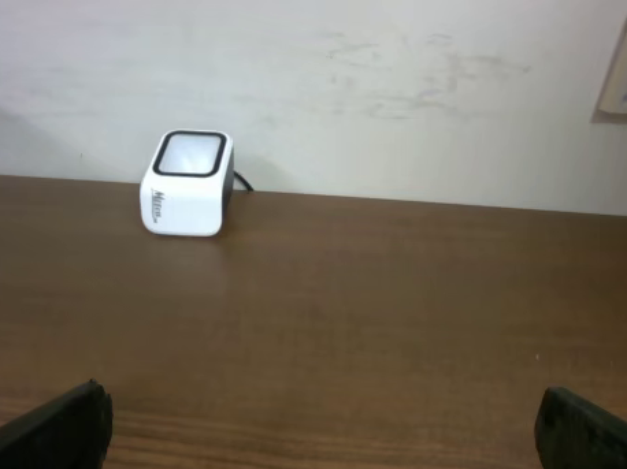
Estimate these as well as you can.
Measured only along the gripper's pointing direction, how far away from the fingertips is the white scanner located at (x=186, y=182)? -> The white scanner located at (x=186, y=182): 15.4in.
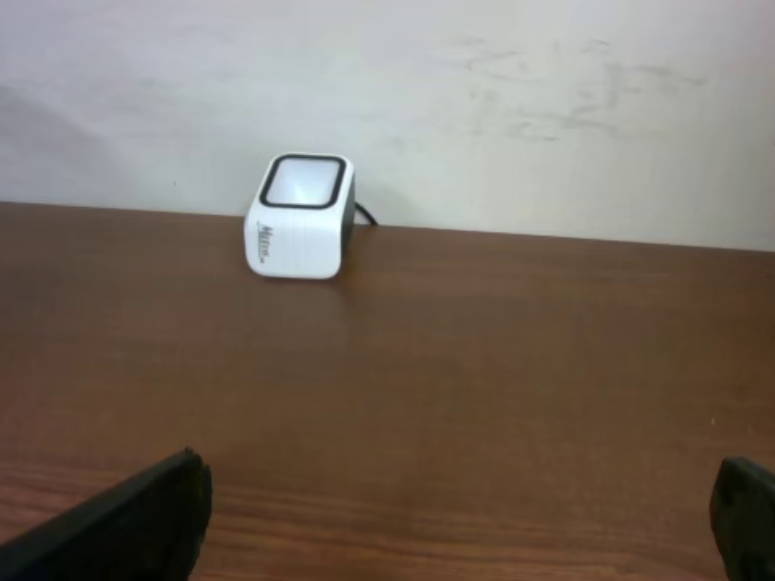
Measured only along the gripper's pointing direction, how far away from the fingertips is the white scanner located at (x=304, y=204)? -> The white scanner located at (x=304, y=204): 16.2in.
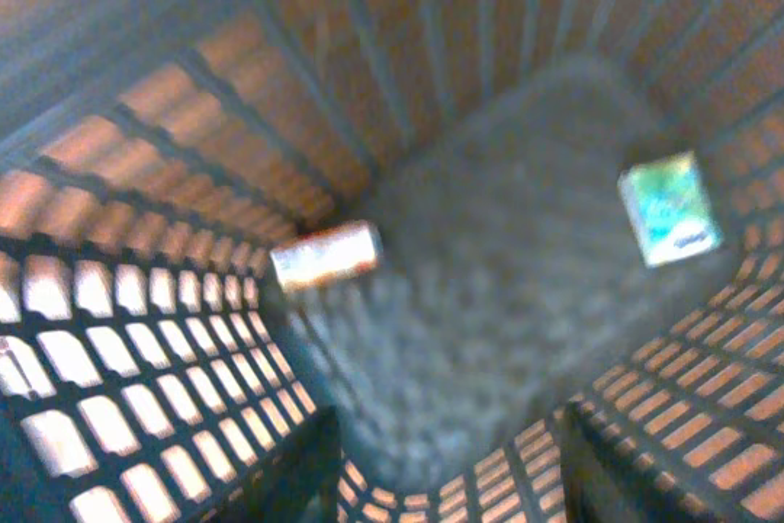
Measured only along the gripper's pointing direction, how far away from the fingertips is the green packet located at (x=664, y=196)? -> The green packet located at (x=664, y=196): 11.7in.
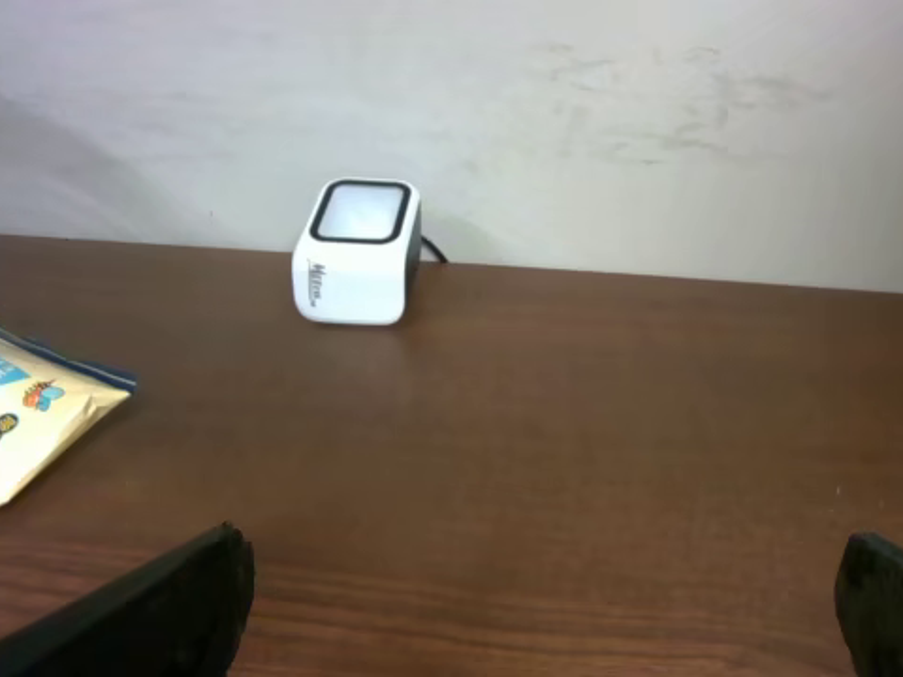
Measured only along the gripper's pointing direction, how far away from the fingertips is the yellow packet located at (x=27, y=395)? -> The yellow packet located at (x=27, y=395): 8.6in.
